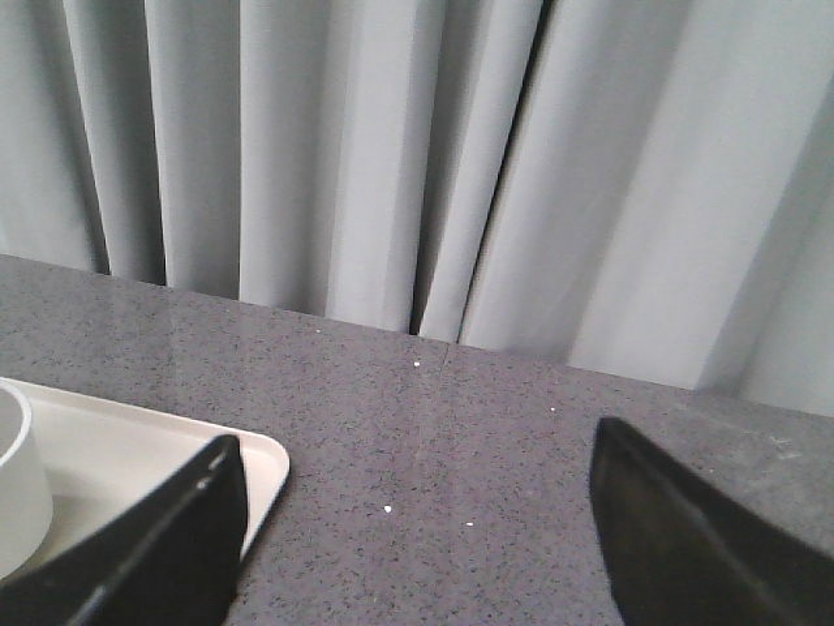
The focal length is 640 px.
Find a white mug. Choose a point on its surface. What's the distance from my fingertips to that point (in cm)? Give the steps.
Where the fingertips would meet: pixel (429, 474), depth ≈ 11.7 cm
White mug: pixel (24, 488), depth ≈ 35.9 cm
Forward = object depth - fingertip depth = 35.9 - 11.7 = 24.2 cm
Right of the fingertips ≈ -21.9 cm
Down from the fingertips ≈ 7.4 cm
Total distance = √(forward² + right² + down²) = √(24.2² + (-21.9)² + 7.4²) = 33.5 cm
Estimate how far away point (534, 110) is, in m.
0.55
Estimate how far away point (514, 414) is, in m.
0.56
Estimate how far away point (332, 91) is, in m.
0.60
